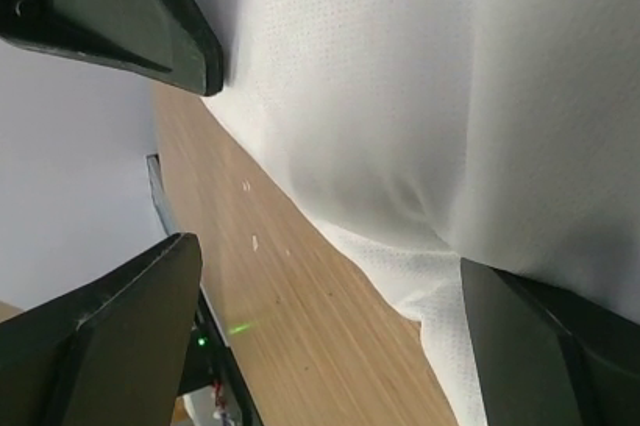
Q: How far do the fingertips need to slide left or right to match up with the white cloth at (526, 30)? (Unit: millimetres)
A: It comes to 34mm right.
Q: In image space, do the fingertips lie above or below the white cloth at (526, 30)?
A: The fingertips appear below the white cloth at (526, 30) in the frame.
